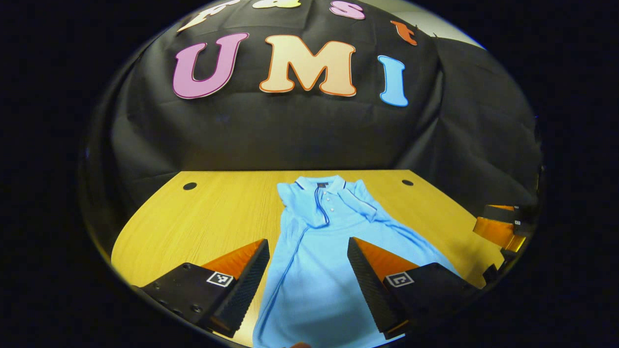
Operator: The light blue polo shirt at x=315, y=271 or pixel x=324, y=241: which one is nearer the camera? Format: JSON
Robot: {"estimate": "light blue polo shirt at x=315, y=271"}
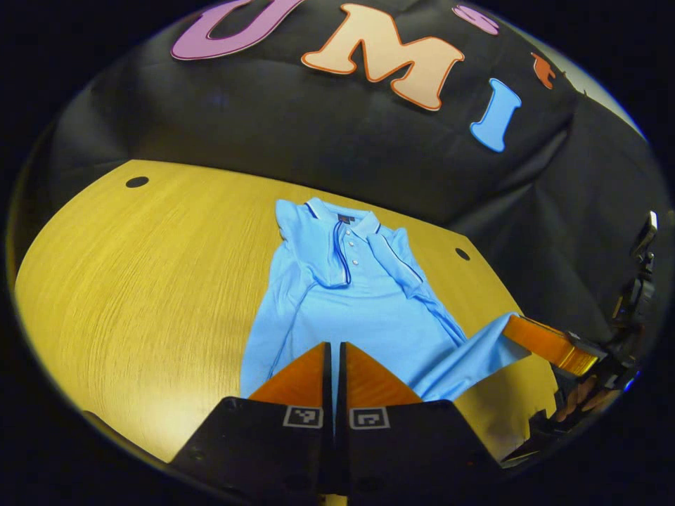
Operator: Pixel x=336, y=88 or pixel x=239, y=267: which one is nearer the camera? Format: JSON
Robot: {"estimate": "pixel x=239, y=267"}
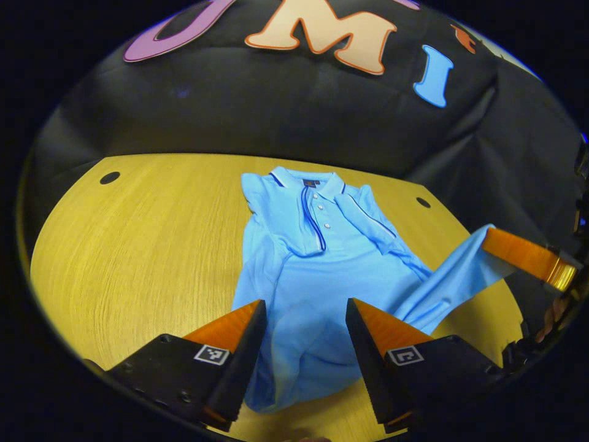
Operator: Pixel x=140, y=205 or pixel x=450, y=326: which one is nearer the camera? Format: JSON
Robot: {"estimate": "pixel x=450, y=326"}
